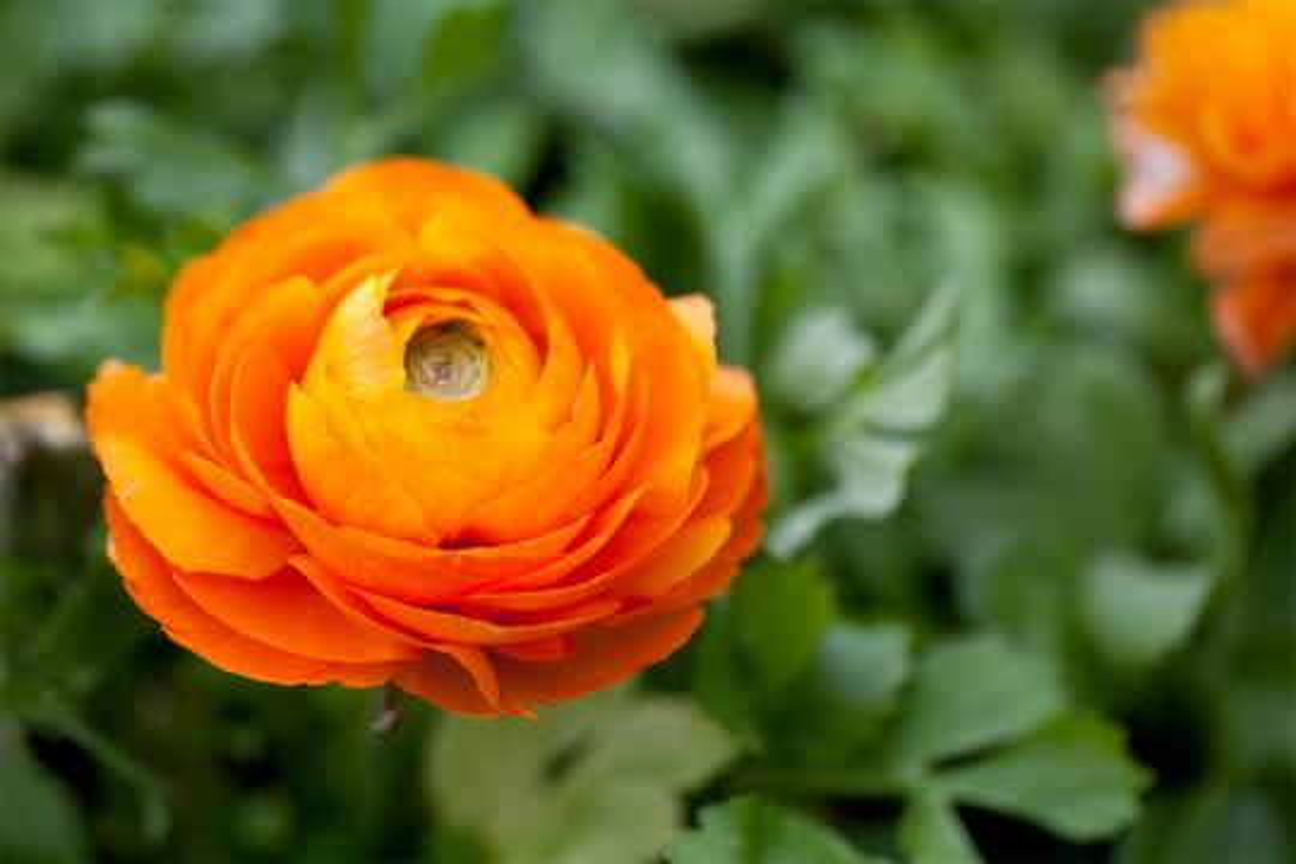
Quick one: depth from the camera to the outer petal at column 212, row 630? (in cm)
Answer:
32.4
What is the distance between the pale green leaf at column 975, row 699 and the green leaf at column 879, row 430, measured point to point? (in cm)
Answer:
4.4
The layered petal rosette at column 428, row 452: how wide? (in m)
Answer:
0.083
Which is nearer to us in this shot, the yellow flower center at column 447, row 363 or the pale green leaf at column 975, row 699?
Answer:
yellow flower center
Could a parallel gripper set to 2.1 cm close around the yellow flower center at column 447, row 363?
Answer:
Yes
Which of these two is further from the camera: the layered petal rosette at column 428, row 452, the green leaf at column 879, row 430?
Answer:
green leaf
